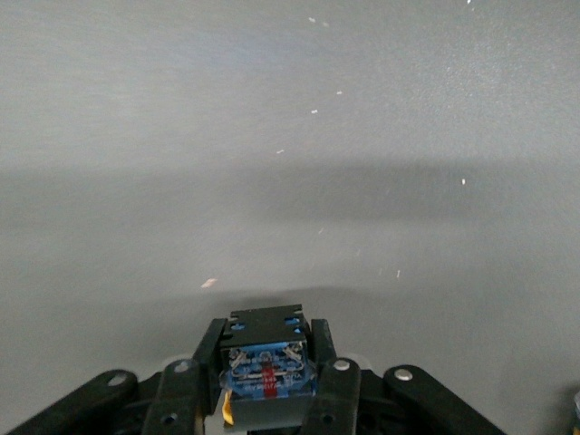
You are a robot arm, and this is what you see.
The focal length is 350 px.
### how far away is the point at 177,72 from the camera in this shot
Roughly 16.3 cm from the viewpoint.

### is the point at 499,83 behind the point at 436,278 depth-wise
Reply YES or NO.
NO.

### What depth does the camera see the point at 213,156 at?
17.4 cm from the camera.

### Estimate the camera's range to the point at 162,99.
16.6 cm.

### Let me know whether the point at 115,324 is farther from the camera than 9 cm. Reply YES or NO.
YES.

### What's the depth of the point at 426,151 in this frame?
It's roughly 17.5 cm from the lens.

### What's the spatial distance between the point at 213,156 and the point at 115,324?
I get 11.1 cm.

